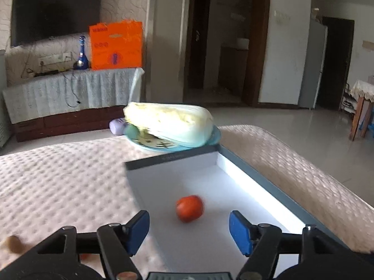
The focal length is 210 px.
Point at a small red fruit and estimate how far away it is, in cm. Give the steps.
Location: (189, 208)
Edges: (176, 213), (203, 203)
Apparent span = √((203 − 176)² + (213 − 203)²) = 29 px
Actual span ≈ 3.6 cm
Distance = focal length × actual span / apparent span = 210 × 3.6 / 29 = 26.1 cm
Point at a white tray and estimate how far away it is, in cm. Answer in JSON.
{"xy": [249, 183], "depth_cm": 31.7}
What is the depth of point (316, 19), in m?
2.159
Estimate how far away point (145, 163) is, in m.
0.319
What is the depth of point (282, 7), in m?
1.873
